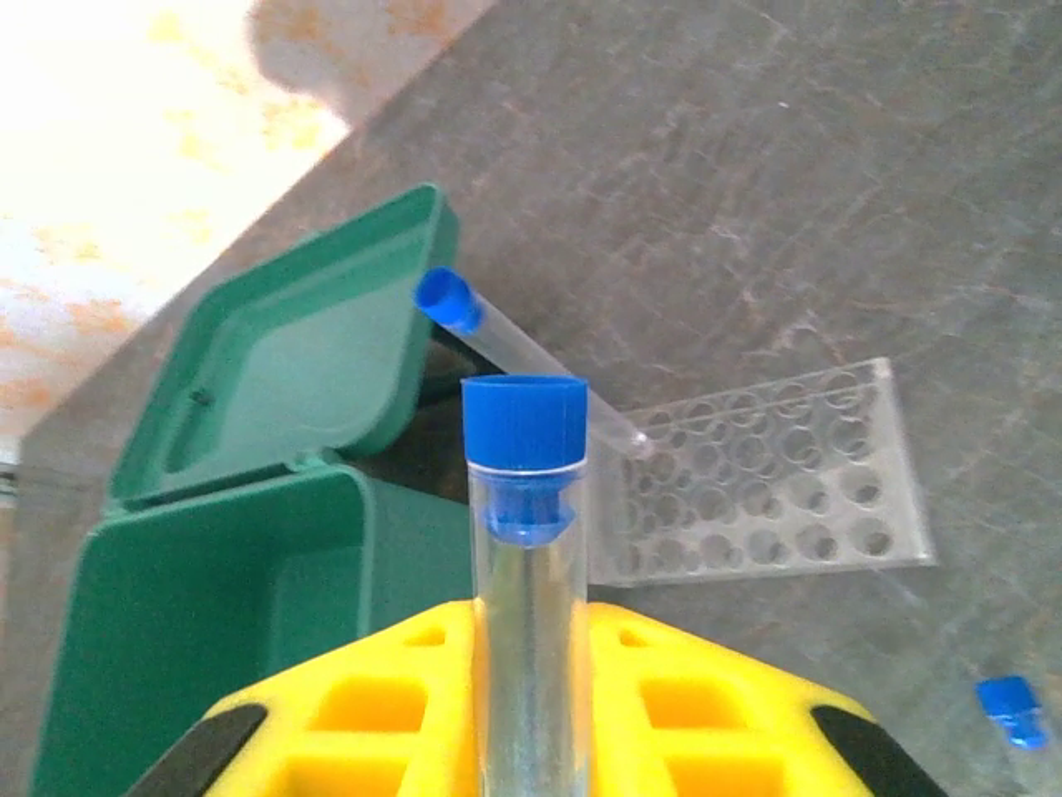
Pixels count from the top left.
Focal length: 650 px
Prompt: Making a collage where they overlap and the real depth order is kept, which of the blue cap at (443, 294) or the blue-capped test tube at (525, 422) goes behind?
Response: the blue cap

Prompt: By the rule that equal-sized things look smaller with distance, which of two equal-sized objects at these positions would seem largest, the blue-capped test tube or the blue cap at (443, 294)?
Response: the blue-capped test tube

